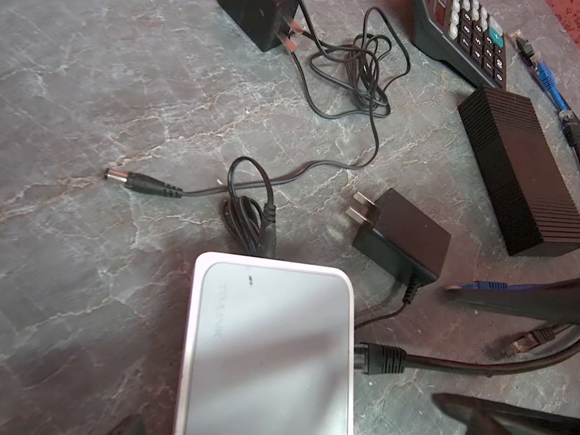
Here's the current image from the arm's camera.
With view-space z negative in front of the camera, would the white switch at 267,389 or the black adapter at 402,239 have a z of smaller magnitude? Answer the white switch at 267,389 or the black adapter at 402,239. the white switch
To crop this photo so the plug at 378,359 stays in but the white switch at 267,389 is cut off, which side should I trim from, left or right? left
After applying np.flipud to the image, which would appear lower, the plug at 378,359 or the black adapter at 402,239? the black adapter
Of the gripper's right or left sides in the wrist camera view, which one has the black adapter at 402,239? right
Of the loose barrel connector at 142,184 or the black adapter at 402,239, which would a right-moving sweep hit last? the black adapter
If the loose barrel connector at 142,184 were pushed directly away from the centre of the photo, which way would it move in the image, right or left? left
